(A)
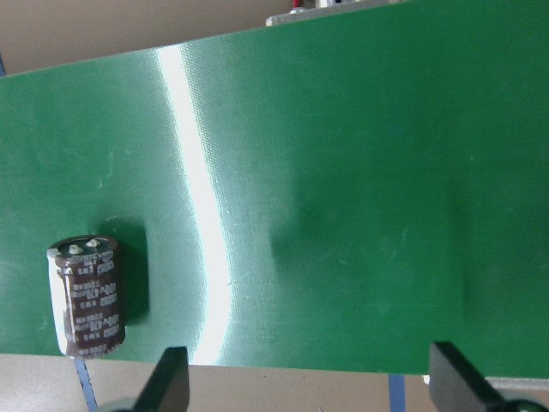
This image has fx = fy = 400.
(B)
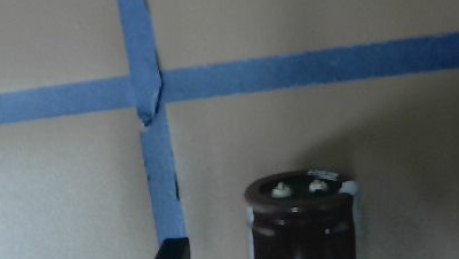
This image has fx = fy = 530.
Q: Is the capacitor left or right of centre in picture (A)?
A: left
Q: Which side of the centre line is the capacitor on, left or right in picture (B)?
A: right
